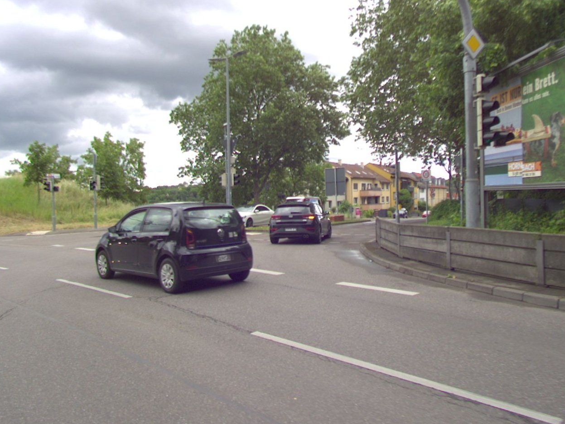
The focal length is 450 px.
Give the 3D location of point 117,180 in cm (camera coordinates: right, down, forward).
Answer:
(-1342, -253, 3713)

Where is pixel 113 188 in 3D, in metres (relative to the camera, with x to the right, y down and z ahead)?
(-13.62, -1.82, 36.90)

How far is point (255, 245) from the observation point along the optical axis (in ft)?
23.1

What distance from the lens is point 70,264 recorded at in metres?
11.2

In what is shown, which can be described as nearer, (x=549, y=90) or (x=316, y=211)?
(x=549, y=90)

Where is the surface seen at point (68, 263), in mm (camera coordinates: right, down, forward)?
(-5262, 1226, 11307)

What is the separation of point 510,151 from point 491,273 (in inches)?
188

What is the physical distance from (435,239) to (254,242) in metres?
3.96

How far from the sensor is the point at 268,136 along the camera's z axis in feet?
128

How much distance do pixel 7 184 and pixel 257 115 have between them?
22101mm

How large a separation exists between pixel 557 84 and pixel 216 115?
32.5 metres

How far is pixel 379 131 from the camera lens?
3396cm

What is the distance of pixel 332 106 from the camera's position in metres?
43.0

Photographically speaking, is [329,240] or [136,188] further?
[136,188]

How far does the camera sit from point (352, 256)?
1155 centimetres

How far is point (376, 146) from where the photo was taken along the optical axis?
32285mm

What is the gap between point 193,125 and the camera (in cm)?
4457

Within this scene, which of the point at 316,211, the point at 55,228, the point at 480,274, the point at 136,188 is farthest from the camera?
the point at 136,188

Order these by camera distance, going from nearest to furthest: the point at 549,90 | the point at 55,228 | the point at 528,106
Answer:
1. the point at 549,90
2. the point at 528,106
3. the point at 55,228

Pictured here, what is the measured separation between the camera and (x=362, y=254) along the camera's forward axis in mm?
11856

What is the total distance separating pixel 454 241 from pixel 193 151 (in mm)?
41750

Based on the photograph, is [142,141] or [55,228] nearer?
[55,228]

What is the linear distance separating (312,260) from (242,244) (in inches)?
165
